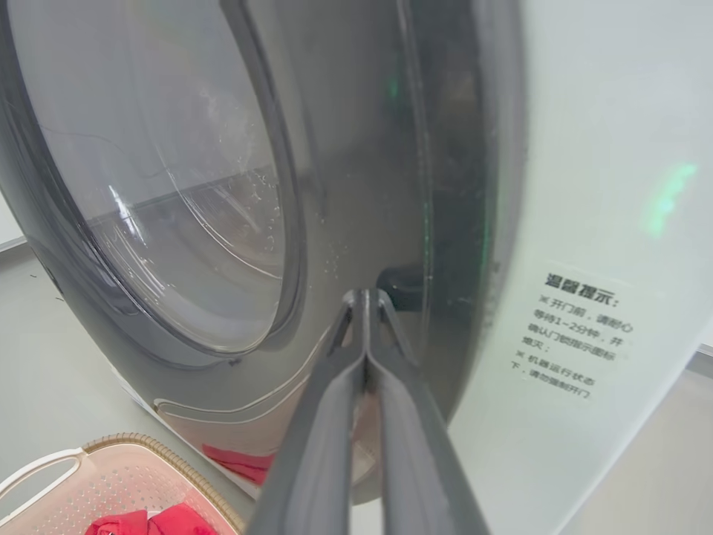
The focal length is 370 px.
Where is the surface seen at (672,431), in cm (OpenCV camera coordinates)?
(49.9, 25.7, 54.0)

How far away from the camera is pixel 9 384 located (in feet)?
2.10

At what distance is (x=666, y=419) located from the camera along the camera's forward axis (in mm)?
559

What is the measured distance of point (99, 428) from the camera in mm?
561

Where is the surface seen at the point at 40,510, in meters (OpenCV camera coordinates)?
(-0.314, 0.240, 0.323)

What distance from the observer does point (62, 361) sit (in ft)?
2.28

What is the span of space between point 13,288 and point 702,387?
156.6 cm

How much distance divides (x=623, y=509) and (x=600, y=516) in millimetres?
37

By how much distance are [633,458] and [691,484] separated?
0.07 m

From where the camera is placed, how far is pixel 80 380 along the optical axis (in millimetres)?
653

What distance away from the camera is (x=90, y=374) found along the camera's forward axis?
0.67m

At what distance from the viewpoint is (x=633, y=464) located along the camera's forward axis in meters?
0.50

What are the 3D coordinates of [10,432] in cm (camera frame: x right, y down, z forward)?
(-57.4, 27.2, 55.1)

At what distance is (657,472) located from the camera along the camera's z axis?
0.48 metres

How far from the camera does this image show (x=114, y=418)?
0.58 metres
